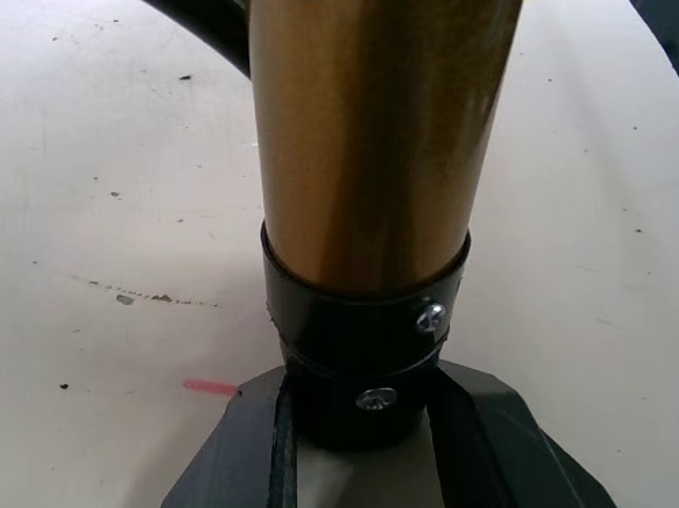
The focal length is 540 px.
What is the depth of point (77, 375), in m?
0.108
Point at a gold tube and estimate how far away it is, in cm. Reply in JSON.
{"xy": [378, 89], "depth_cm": 5.5}
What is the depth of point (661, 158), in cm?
16.3
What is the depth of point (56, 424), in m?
0.101
